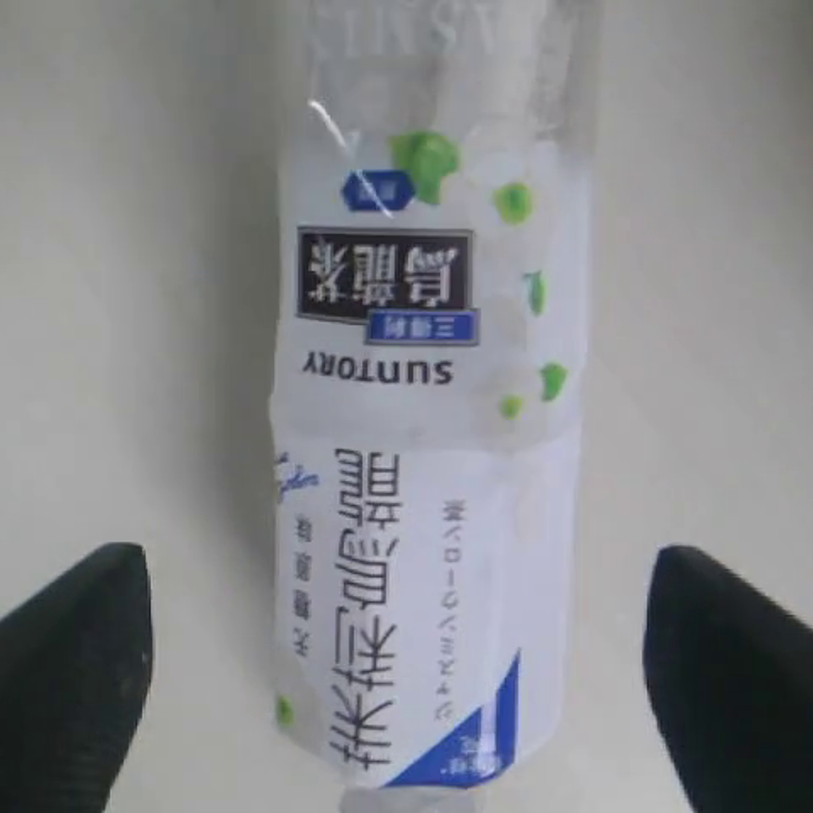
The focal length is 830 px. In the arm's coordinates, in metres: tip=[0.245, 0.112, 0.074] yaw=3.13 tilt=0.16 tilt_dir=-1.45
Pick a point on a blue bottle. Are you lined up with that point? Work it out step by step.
Blue bottle: pixel (425, 459)
Where the gripper would land: (394, 528)
Error right in the image ≈ 0.006 m
Error up in the image ≈ 0.012 m
Image right, in the arm's axes = (cos(yaw), sin(yaw)) = (cos(3.13), sin(3.13)) = (-1.000, 0.012)
Image up, in the arm's axes = (-sin(yaw), cos(yaw)) = (-0.012, -1.000)
Move = error right × image right + error up × image up = 0.006 × (-1.000, 0.012) + 0.012 × (-0.012, -1.000) = (-0.006, -0.012) m
Target = tip + move = (0.245, 0.112) + (-0.006, -0.012) = (0.239, 0.100) m
Distance to move = √((-0.006)² + (-0.012)²) = 0.013 m
Lined up (within 0.02 m)? 0.013 < 0.02, so yes
